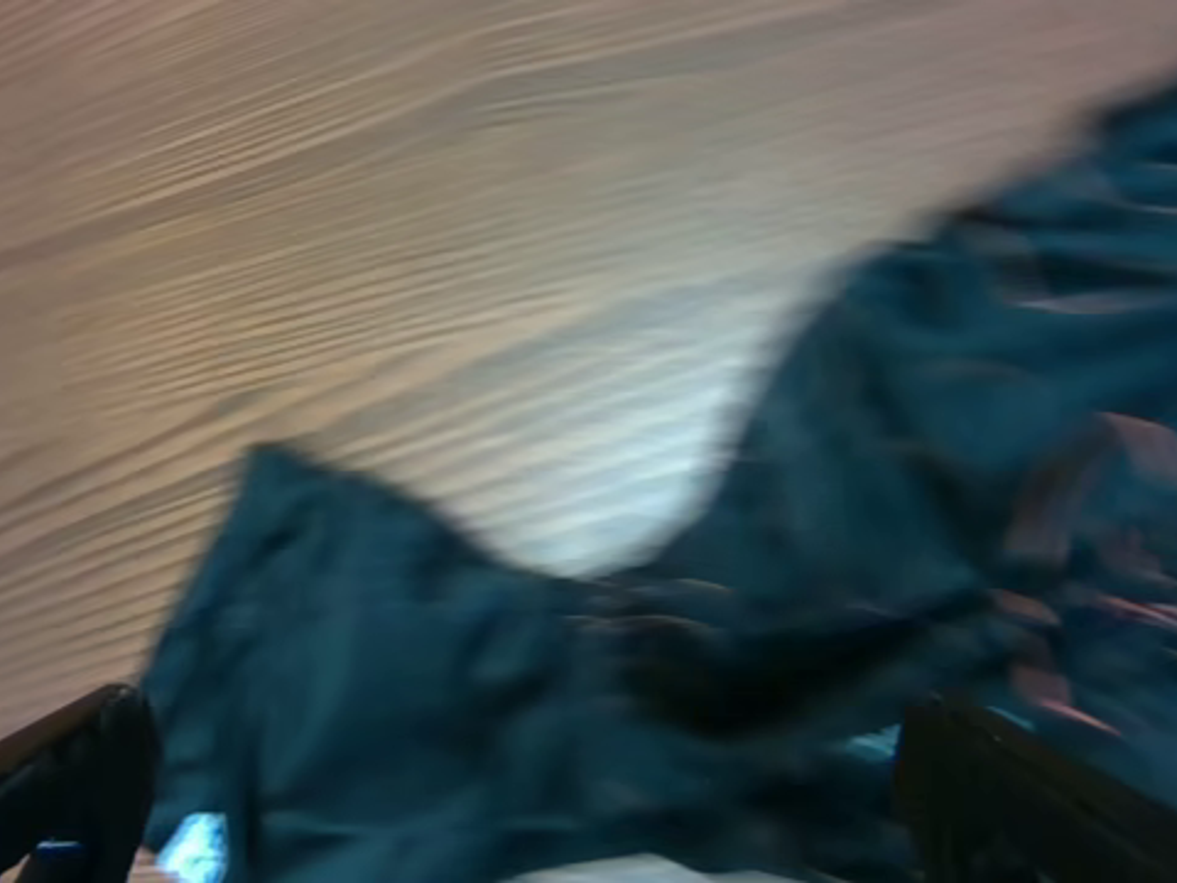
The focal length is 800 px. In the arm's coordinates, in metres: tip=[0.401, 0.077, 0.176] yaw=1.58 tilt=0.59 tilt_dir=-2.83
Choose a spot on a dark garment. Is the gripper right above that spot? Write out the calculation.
Dark garment: at (1009, 523)
Where the gripper would land: (633, 611)
Offset right in the picture ~ 0.118 m
Offset up in the picture ~ 0.029 m
Picture right, in the arm's axes = (cos(yaw), sin(yaw)) = (cos(1.58), sin(1.58)) = (-0.009, 1.000)
Picture up, in the arm's axes = (-sin(yaw), cos(yaw)) = (-1.000, -0.009)
Move = offset right * picture right + offset up * picture up = 0.118 * (-0.009, 1.000) + 0.029 * (-1.000, -0.009) = (-0.030, 0.118) m
New position = tip + move = (0.401, 0.077) + (-0.030, 0.118) = (0.371, 0.195) m
Length of the move = sqrt((-0.030)**2 + 0.118**2) = 0.122 m
Lined up (within 0.02 m)? 0.122 >= 0.02, so no
